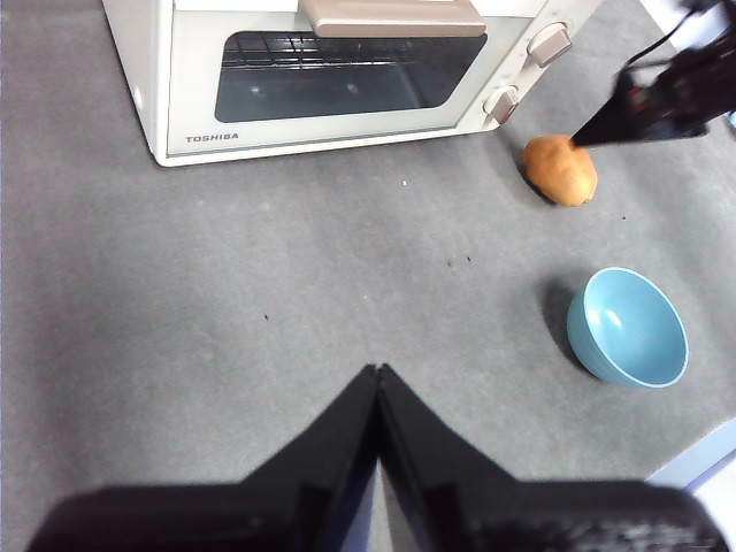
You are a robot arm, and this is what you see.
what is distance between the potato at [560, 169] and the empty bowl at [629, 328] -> Measured point to point, the potato at [560, 169] and the empty bowl at [629, 328] are 18.2 centimeters apart.
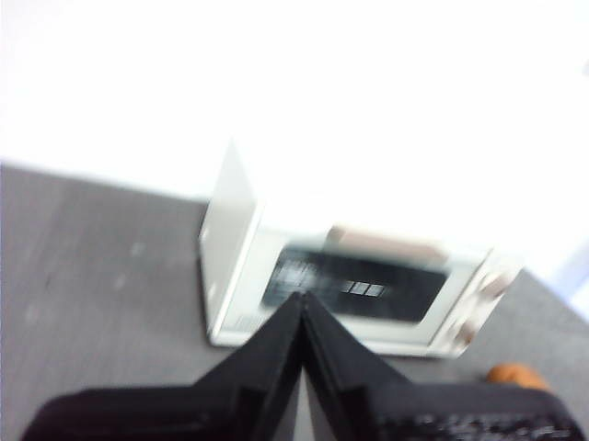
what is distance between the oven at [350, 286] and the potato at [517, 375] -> Measured point to point, the oven at [350, 286] and the potato at [517, 375] are 27.9 centimeters apart.
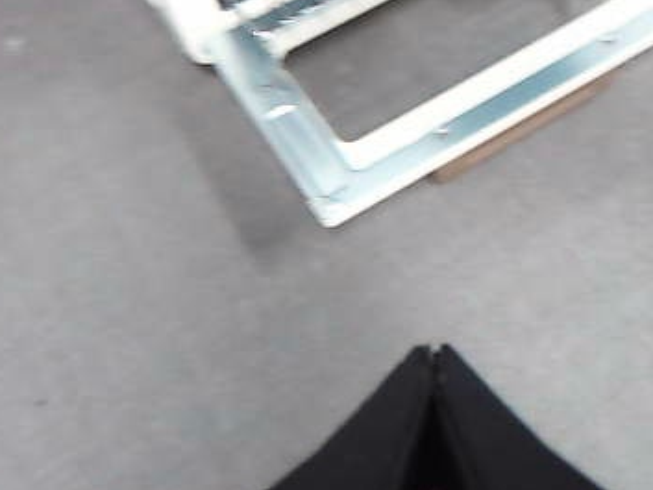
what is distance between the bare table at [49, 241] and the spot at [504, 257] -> Measured point to point, the bare table at [49, 241] and the spot at [504, 257] are 27.4 centimeters apart.
